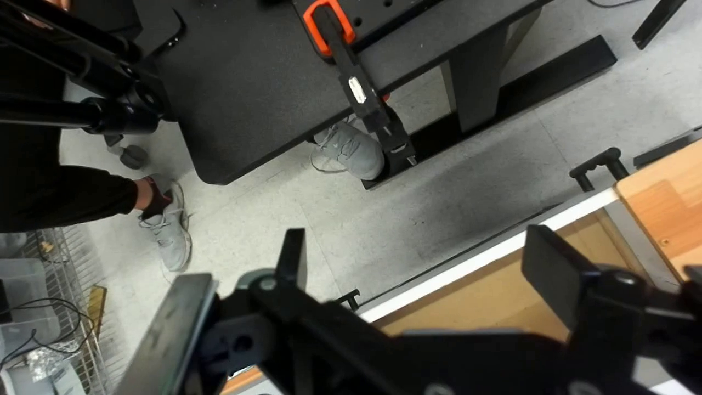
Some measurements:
which is deeper point (154, 199) or point (184, 62)
=> Point (154, 199).
which of point (309, 284) and point (510, 364) does the camera see from farther away
=> Point (309, 284).
Need the farther of point (231, 65) and point (570, 346) from the camera.
=> Point (231, 65).
